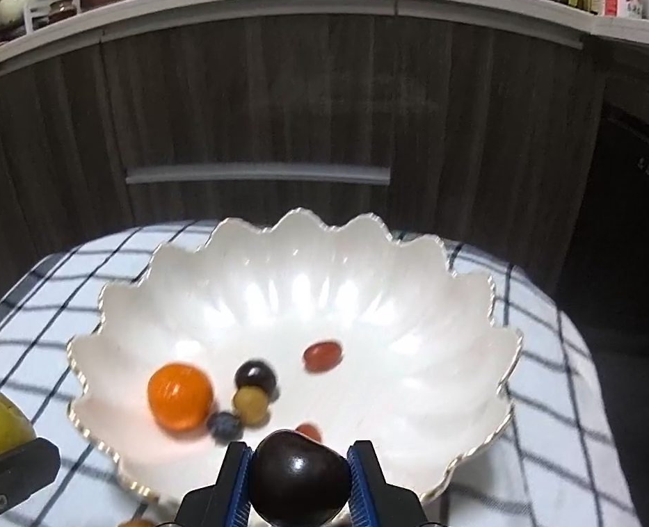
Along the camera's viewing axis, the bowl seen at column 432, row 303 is 12 in out.
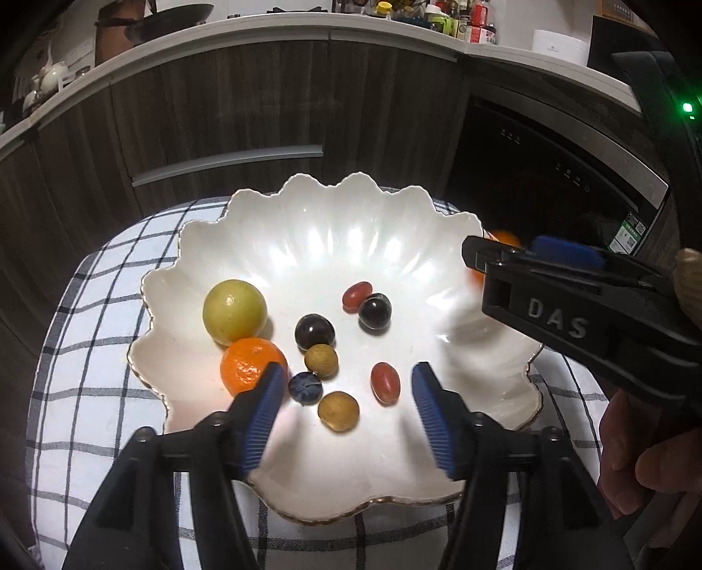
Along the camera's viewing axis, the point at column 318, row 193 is 10 in out.
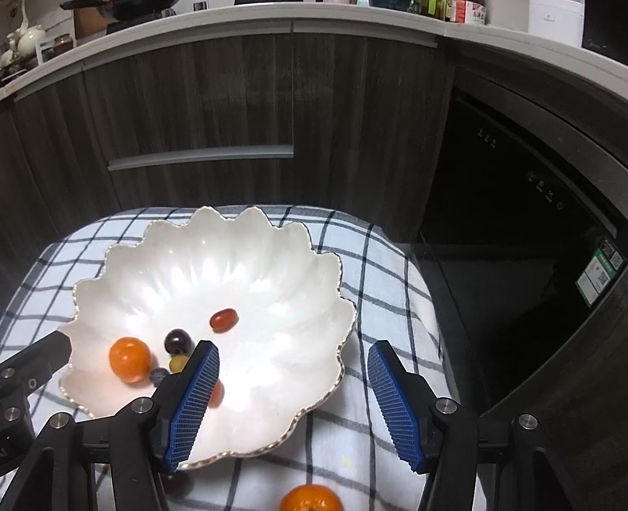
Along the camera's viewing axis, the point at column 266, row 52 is 24 in out.
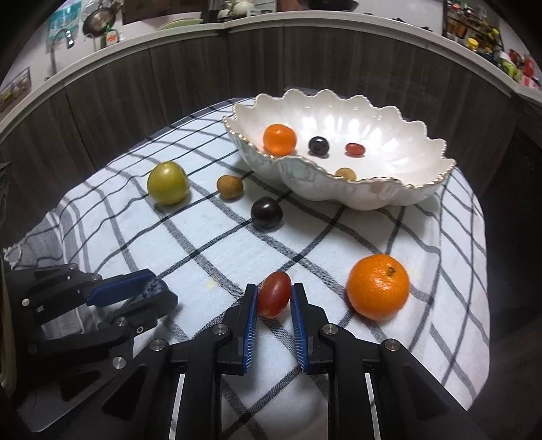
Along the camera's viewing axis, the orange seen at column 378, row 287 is 4 in out.
